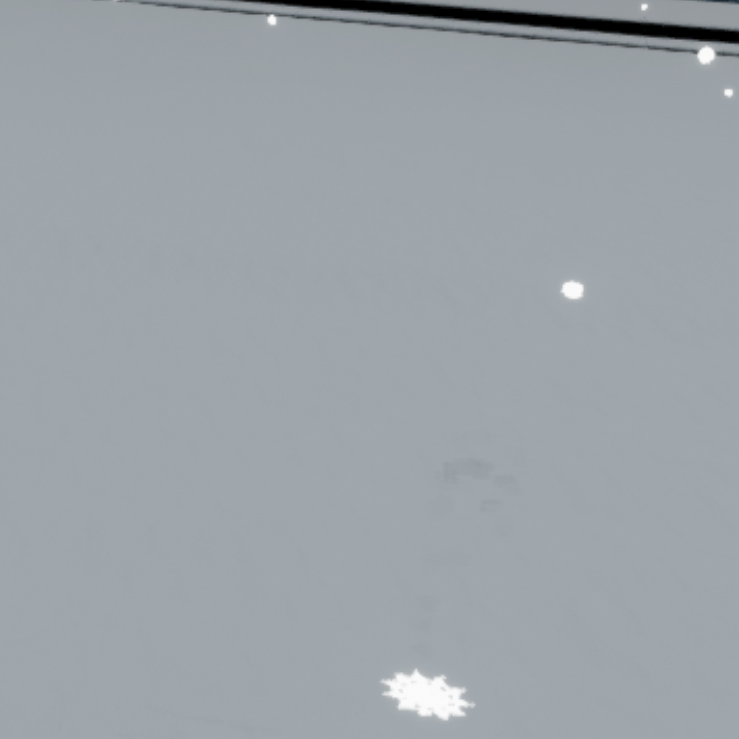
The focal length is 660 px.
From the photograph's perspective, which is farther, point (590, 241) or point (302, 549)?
point (590, 241)

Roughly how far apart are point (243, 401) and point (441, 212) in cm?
231

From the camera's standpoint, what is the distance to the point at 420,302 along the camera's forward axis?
13.3 feet

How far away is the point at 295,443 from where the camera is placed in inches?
127

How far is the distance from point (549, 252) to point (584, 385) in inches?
51.4

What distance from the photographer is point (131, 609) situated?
2.65 m

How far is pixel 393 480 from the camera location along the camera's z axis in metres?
3.09

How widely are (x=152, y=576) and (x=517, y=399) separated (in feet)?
6.16

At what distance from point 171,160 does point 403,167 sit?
1958 millimetres

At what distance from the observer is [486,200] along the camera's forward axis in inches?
200

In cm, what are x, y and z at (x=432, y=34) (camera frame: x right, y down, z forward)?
(90, -472, 870)

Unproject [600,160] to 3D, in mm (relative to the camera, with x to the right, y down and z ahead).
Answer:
(2091, -1887, 5698)

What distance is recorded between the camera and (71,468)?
311 cm

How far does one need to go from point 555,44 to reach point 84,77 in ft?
19.8

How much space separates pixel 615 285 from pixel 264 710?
3161mm

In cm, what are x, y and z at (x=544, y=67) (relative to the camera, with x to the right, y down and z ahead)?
(219, -376, 772)

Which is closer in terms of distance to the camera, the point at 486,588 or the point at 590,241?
the point at 486,588

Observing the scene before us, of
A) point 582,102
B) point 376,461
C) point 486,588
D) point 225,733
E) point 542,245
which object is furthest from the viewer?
point 582,102

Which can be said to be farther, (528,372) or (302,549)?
(528,372)

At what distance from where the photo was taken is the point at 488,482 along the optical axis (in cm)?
308

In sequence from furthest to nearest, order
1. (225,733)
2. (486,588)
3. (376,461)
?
(376,461), (486,588), (225,733)

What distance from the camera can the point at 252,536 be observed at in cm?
288

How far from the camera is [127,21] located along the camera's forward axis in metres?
8.61
